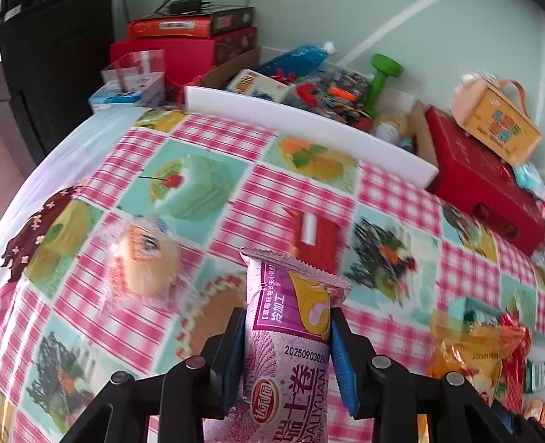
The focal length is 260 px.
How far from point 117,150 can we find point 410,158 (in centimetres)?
40.3

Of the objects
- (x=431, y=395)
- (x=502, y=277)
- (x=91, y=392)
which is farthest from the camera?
(x=502, y=277)

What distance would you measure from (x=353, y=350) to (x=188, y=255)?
18.1 centimetres

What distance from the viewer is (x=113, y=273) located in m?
0.153

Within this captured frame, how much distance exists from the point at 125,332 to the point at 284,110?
12.95 inches

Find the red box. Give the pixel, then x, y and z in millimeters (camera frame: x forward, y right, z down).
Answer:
(481, 184), at (339, 367, -79)

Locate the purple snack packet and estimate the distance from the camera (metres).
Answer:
(286, 355), 0.086 metres

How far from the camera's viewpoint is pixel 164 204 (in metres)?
0.252

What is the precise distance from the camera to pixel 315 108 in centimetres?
44.5

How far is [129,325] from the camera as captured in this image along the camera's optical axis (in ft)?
0.586

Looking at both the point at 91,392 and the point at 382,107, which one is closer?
the point at 91,392

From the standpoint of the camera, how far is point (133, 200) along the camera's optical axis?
0.819 ft

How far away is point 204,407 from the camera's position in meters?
0.060

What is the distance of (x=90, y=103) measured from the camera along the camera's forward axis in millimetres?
400

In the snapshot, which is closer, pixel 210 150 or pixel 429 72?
pixel 210 150

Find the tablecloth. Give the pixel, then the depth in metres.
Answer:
(211, 180), 0.275 metres

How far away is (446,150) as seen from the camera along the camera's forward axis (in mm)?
366

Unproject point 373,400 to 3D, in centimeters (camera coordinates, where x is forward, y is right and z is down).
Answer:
(5.8, 3.0, 5.3)

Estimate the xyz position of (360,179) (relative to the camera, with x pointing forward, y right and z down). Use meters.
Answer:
(0.303, 0.109, -0.055)

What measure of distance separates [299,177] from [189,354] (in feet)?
0.714
